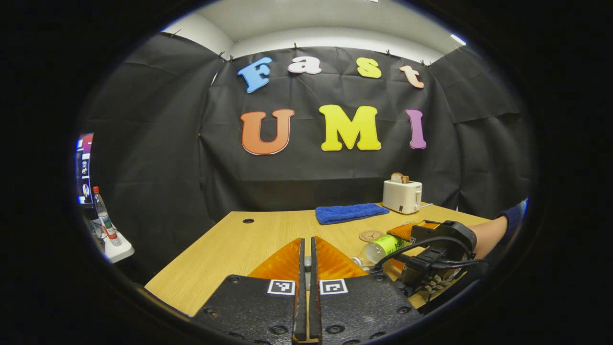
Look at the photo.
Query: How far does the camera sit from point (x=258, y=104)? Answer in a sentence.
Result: The distance from the camera to point (x=258, y=104) is 76.3 cm.
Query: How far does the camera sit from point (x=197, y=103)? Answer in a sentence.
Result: The distance from the camera to point (x=197, y=103) is 65.9 cm.
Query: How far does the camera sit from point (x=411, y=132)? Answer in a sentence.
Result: The distance from the camera to point (x=411, y=132) is 72.0 cm.
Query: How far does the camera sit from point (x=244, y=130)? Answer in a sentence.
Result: The distance from the camera to point (x=244, y=130) is 76.0 cm.
